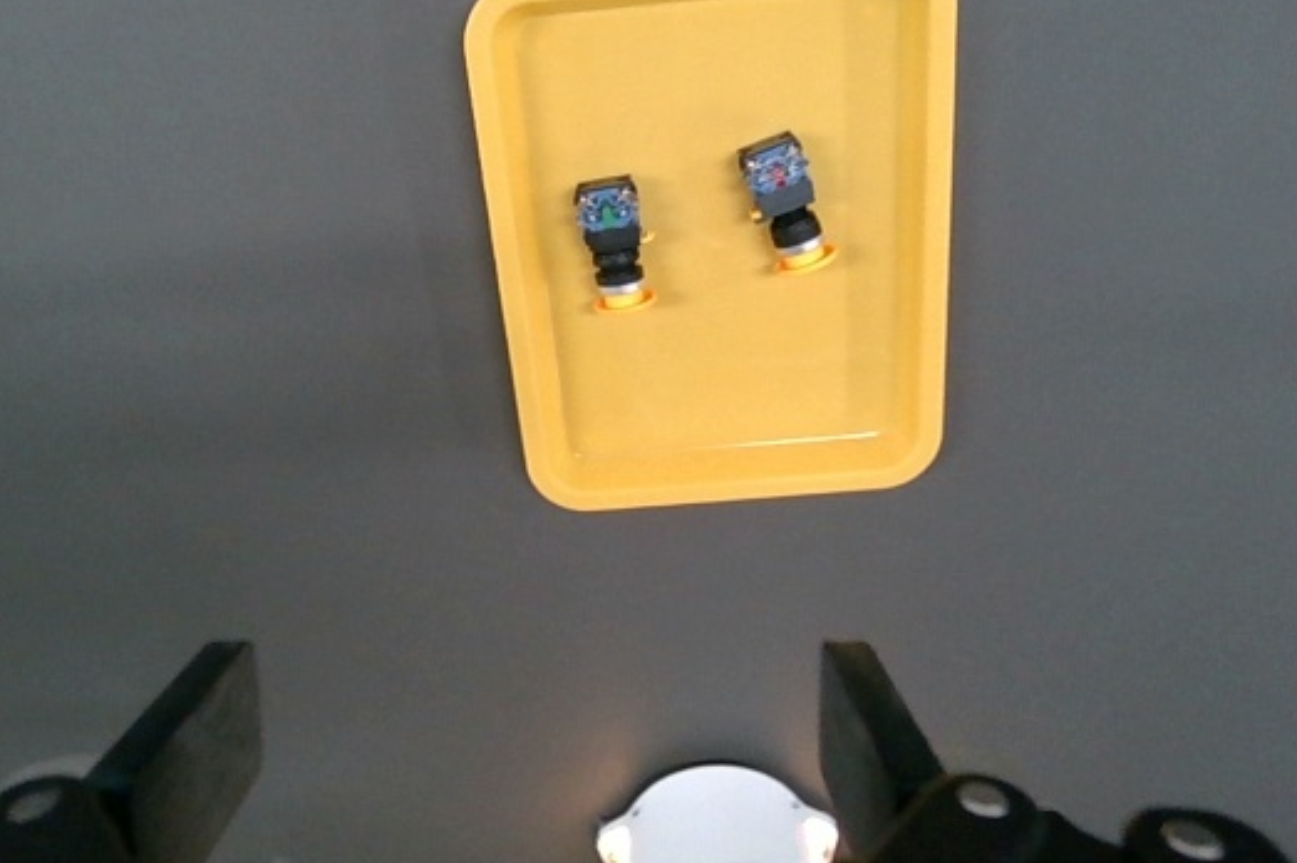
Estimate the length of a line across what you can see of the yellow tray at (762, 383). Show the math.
Actual span: about 26.3 cm
Edges: (495, 250), (949, 206)
Span in pixels = sqrt((949 - 495)^2 + (250 - 206)^2) = 456 px
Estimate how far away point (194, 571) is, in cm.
69.9
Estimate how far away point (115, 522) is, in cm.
68.6
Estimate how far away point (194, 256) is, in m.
0.608
